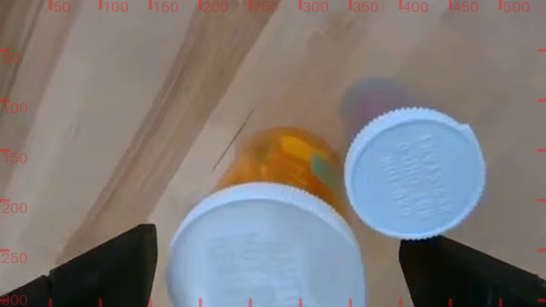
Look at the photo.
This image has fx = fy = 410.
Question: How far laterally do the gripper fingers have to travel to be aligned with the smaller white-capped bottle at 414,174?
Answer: right 2.0 centimetres

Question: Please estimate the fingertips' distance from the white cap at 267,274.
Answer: 1.7 centimetres

